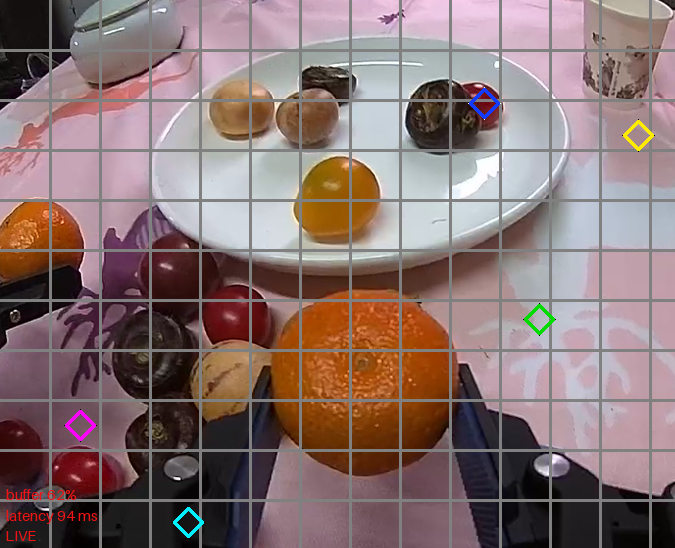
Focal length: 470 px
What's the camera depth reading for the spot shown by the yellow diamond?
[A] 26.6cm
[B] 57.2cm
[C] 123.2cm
[A] 26.6cm
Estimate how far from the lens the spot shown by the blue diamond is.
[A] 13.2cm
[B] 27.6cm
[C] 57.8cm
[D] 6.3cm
[B] 27.6cm
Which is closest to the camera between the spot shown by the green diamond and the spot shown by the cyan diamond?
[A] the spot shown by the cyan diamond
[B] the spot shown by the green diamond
[A] the spot shown by the cyan diamond
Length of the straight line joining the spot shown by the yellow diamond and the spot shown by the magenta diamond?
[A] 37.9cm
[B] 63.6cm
[A] 37.9cm
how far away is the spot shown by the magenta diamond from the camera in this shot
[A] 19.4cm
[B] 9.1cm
[A] 19.4cm
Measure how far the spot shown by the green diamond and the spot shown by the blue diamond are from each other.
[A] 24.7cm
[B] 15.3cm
[B] 15.3cm
